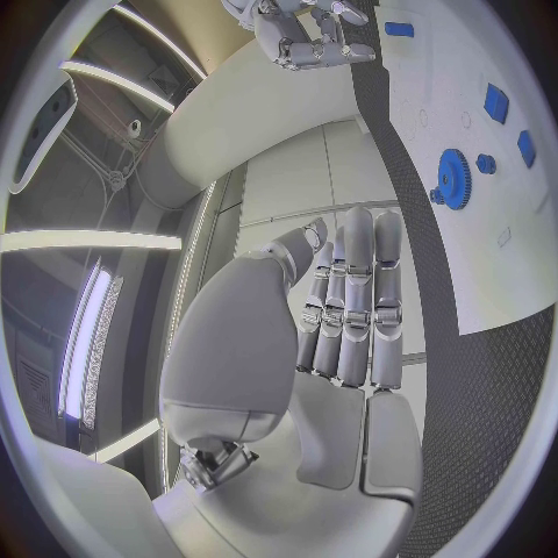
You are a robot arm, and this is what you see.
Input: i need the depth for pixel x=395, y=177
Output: 29.9 centimetres
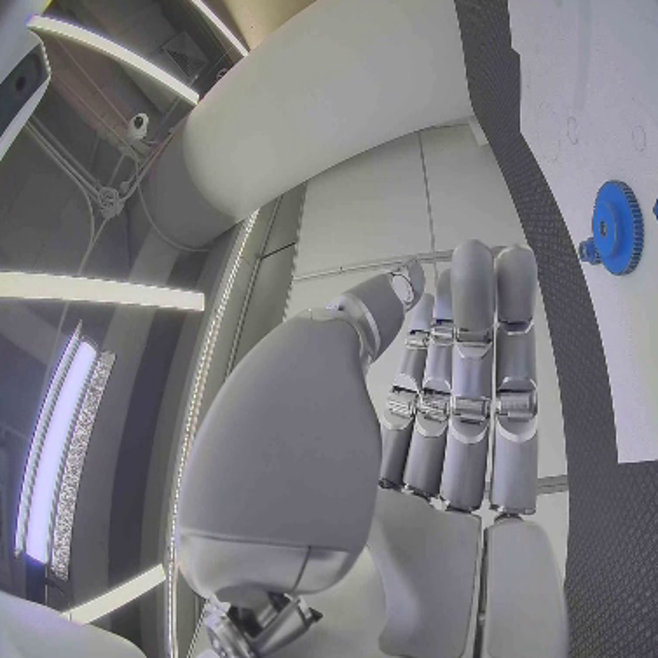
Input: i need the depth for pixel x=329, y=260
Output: 134.1 centimetres
